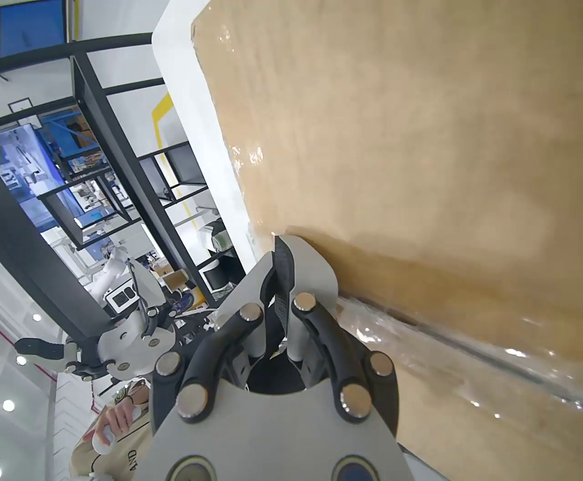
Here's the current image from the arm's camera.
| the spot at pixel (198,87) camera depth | 0.366 m |
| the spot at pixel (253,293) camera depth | 0.097 m |
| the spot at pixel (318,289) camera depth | 0.093 m |
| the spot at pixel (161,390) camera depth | 0.061 m |
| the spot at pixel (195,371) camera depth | 0.062 m |
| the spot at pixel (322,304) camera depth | 0.093 m |
